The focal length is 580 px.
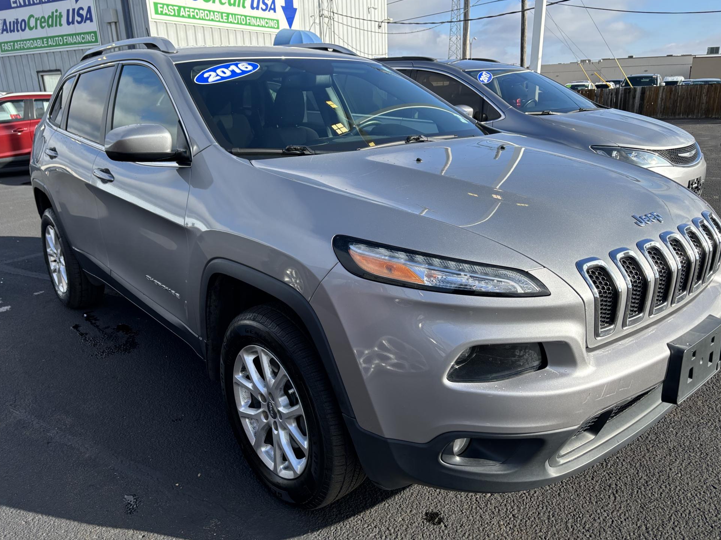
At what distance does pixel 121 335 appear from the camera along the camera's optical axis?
3.92 metres

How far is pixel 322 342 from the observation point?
1.83 m

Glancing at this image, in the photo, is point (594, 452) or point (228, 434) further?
point (228, 434)

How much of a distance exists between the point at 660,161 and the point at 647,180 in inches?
126

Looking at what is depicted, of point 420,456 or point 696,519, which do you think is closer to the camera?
point 420,456

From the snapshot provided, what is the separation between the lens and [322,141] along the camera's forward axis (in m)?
2.67

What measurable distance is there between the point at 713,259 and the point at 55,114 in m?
4.37

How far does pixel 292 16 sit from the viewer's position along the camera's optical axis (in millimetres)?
18216

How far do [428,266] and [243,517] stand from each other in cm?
127

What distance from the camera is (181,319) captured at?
107 inches

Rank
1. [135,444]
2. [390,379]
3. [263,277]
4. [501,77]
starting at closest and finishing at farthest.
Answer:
[390,379] < [263,277] < [135,444] < [501,77]

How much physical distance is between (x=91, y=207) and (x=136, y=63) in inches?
35.3

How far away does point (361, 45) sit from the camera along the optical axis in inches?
825

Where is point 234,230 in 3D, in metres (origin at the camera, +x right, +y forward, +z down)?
(-0.47, 2.15, -0.15)

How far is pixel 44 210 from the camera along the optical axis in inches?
180

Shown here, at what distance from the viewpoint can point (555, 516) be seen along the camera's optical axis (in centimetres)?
217

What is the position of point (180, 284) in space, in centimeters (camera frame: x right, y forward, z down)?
(-81, 260, 6)

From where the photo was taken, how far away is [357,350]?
5.71 ft

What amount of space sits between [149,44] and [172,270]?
1470 mm

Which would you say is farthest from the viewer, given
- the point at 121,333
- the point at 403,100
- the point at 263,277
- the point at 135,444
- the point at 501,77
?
the point at 501,77

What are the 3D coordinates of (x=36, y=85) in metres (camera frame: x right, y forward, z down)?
(-9.92, 17.72, -5.65)

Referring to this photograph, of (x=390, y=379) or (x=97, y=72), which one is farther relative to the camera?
(x=97, y=72)

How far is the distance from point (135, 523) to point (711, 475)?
2.27 meters
